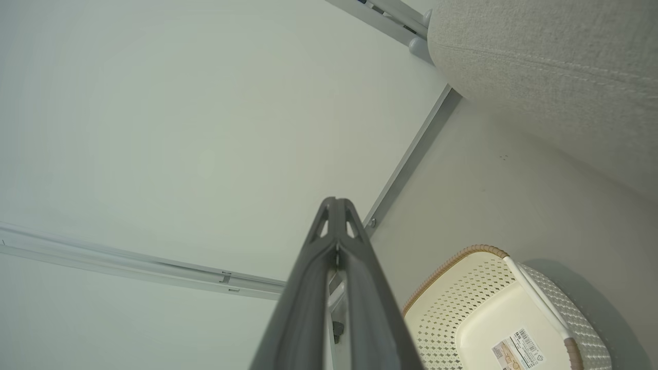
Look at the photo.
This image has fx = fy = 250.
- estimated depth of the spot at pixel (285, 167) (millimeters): 776
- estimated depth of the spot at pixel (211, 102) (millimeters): 658
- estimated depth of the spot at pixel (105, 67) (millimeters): 579
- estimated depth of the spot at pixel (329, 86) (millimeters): 659
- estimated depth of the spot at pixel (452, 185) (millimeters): 684
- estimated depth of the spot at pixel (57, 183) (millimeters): 681
